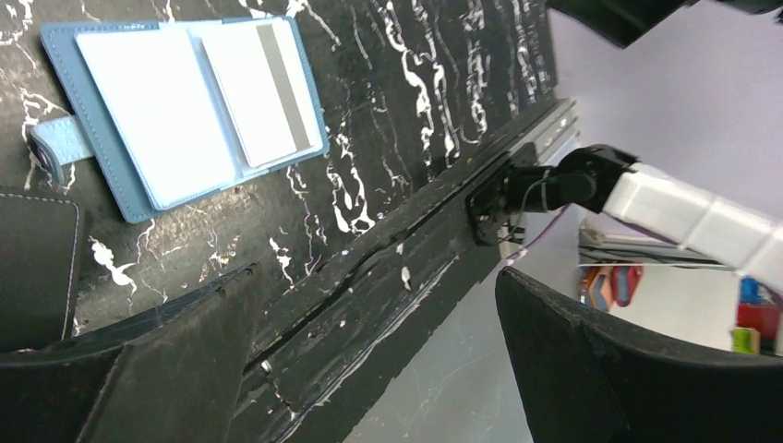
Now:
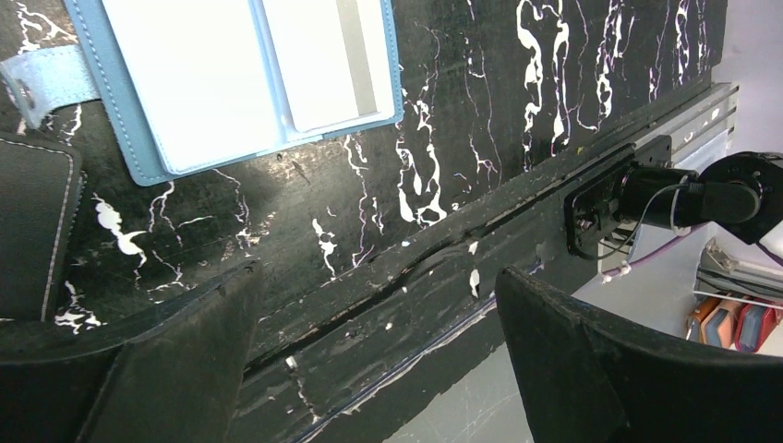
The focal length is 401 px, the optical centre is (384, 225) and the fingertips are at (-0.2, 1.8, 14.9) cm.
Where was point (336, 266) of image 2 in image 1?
[293, 275]
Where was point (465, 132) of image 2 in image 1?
[379, 155]
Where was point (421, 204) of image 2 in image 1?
[353, 216]
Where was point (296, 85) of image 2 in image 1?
[245, 130]
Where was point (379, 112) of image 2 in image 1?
[311, 145]
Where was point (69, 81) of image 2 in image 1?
[66, 145]
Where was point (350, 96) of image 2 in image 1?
[288, 134]
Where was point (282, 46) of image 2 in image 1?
[230, 101]
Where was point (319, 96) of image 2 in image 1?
[265, 136]
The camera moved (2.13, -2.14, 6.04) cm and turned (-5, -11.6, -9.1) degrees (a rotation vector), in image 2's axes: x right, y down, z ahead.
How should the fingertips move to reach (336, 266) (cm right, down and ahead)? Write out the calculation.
In image 1: (293, 275)
Lens distortion: small
With the camera's turn undone = (293, 275) rotated by (5, 11.6, 9.1) degrees = (372, 231)
Disparity in x = 372 - 336 = 36 px
Pixels from centre = 372 - 384 = -12 px
Depth = (focal length × move right - pixels from centre × move ahead) / disparity = (401 × 2.13 - (-12) × 6.04) / 36 = (854.13 - (-72.48)) / 36 = 926.61 / 36 = 25.7 cm
Right of the camera = (x - centre x) × depth / focal length = (336 - 384) × 25.7 / 401 = -3.1 cm
Down from the camera = (y - centre y) × depth / focal length = (266 - 225) × 25.7 / 401 = 2.6 cm
From the fingertips = (right, down, depth) - fingertips = (-3.1, 2.6, 25.7) - (-0.2, 1.8, 14.9) = (-2.9, 0.8, 10.8) cm
Between the fingers? no
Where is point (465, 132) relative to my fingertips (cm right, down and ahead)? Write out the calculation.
In image 1: (379, 155)
Lens distortion: small, but the point shifts too little to triangulate reliably
Depth by eye ≈ 29.9 cm
Right of the camera = (x - centre x) × depth / focal length = (465 - 384) × 29.9 / 401 = 6.0 cm
Down from the camera = (y - centre y) × depth / focal length = (132 - 225) × 29.9 / 401 = -6.9 cm
From the fingertips = (right, down, depth) - fingertips = (6.0, -6.9, 29.9) - (-0.2, 1.8, 14.9) = (6.2, -8.7, 15.0) cm
Between the fingers? no
